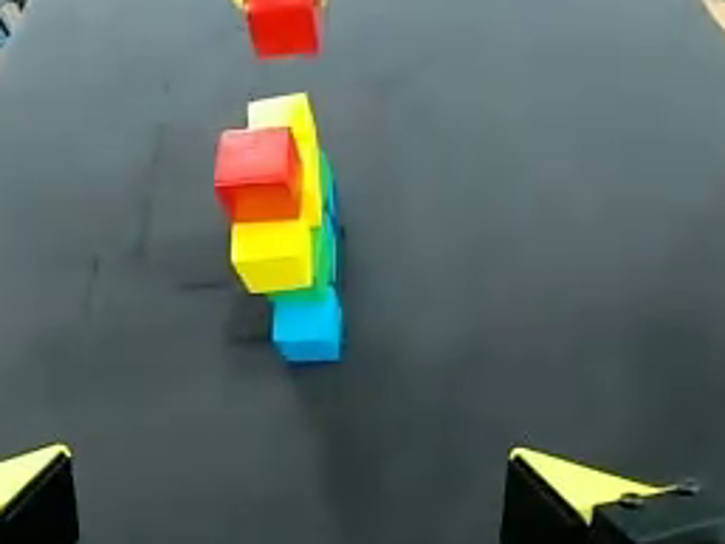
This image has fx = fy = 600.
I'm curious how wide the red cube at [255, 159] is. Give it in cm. 3.4 cm
